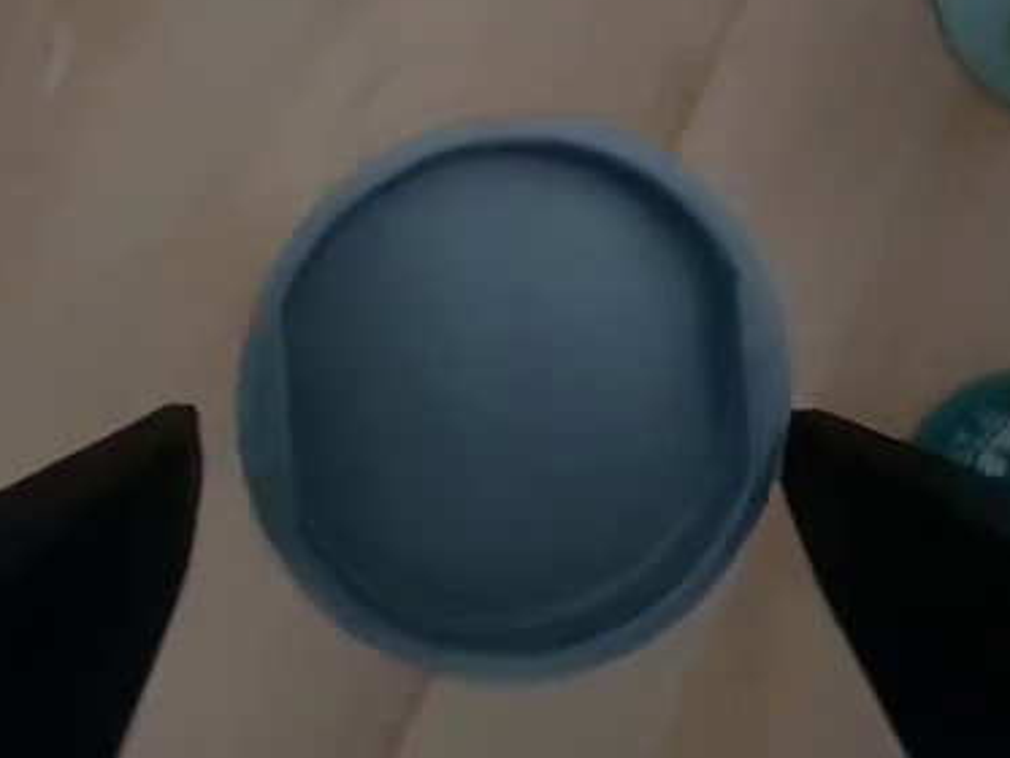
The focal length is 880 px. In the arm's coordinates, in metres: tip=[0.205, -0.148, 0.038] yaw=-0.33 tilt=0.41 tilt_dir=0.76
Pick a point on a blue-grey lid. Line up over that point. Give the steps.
Blue-grey lid: at (515, 399)
Spot straight below the gripper: (509, 454)
Gap right in the picture ≈ 0.000 m
Gap up in the picture ≈ 0.007 m
Picture right, in the arm's axes = (cos(yaw), sin(yaw)) = (cos(-0.33), sin(-0.33)) = (0.946, -0.324)
Picture up, in the arm's axes = (-sin(yaw), cos(yaw)) = (0.324, 0.946)
Move = gap right * picture right + gap up * picture up = 0.000 * (0.946, -0.324) + 0.007 * (0.324, 0.946) = (0.002, 0.007) m
New position = tip + move = (0.205, -0.148) + (0.002, 0.007) = (0.207, -0.141) m
Length of the move = sqrt(0.002^2 + 0.007^2) = 0.007 m
Lined up before moving (within 0.02 m)? 0.007 < 0.02, so yes
